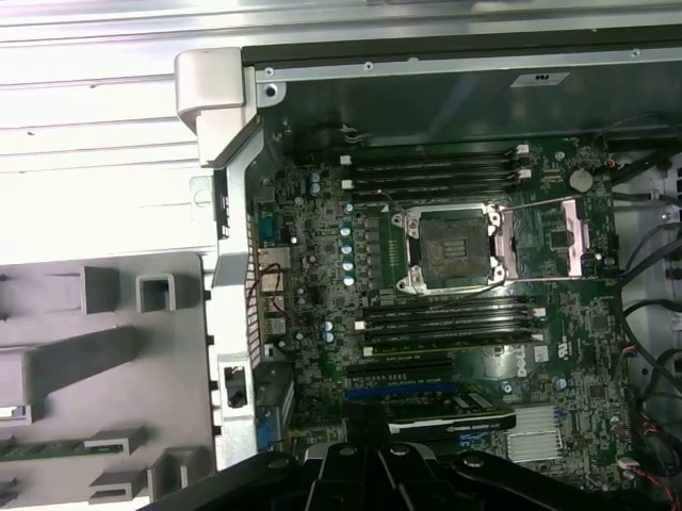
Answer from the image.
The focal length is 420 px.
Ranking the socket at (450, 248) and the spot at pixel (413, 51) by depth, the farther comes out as the socket at (450, 248).
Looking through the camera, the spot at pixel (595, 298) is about 36.2 cm away.
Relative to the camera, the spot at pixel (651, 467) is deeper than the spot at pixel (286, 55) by 14.1 cm.
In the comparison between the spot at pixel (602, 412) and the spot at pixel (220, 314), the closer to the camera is the spot at pixel (220, 314).
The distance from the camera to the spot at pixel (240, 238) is 22.1 cm.
